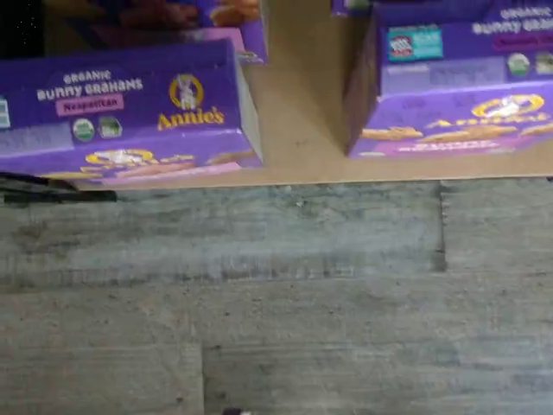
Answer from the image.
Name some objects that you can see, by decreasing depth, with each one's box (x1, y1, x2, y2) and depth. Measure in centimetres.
- purple cracker box: [70, 0, 268, 63], 35.6 cm
- purple cracker box: [0, 40, 261, 184], 24.4 cm
- purple cracker box: [345, 2, 553, 158], 24.3 cm

